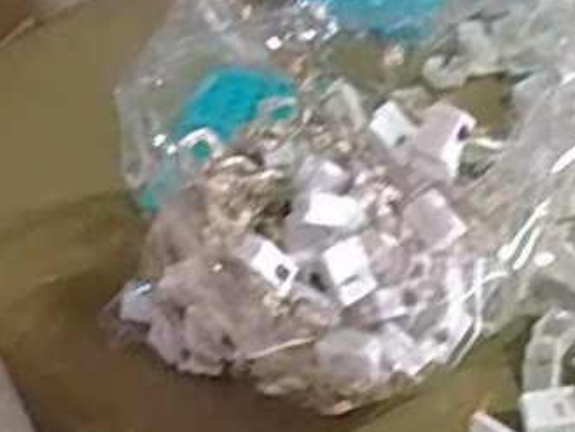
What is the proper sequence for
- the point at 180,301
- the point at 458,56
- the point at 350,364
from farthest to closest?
the point at 458,56 → the point at 180,301 → the point at 350,364

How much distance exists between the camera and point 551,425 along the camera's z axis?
508 mm

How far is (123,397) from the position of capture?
21.86 inches

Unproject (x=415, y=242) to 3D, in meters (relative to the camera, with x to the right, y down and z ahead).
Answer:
(0.058, 0.012, 0.482)

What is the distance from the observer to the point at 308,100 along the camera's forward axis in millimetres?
513

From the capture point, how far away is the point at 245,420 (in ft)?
1.747

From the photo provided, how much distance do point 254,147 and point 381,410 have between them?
0.148m

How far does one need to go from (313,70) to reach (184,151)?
85 mm

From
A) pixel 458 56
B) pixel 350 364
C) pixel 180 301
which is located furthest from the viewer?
pixel 458 56

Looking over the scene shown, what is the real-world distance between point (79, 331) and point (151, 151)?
5.97 inches

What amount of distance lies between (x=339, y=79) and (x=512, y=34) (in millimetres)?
243

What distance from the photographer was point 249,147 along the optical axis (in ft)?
1.656

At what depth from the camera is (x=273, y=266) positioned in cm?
46.3

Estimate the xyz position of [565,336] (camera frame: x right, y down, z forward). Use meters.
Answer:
(0.144, 0.062, 0.548)

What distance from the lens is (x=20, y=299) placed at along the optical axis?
600 millimetres

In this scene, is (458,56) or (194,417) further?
(458,56)

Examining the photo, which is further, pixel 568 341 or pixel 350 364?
pixel 568 341

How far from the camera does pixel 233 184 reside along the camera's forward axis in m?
0.481

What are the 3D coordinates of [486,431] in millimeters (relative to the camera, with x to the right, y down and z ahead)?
(96, 104, 513)

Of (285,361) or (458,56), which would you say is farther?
(458,56)

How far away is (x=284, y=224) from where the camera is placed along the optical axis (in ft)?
1.583

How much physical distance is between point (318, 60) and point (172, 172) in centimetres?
10.0

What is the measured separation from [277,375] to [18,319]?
0.580 feet
